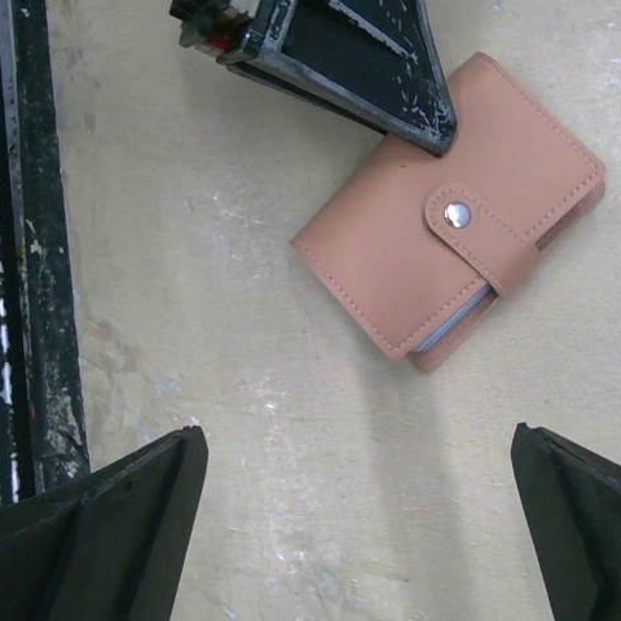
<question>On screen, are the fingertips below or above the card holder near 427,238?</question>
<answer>In the photo, the fingertips are below the card holder near 427,238.</answer>
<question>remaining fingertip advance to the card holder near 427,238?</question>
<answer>The card holder near 427,238 is 82 mm ahead.</answer>
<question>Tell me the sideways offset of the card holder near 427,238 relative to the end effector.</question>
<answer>Should be 24 mm to the right.</answer>
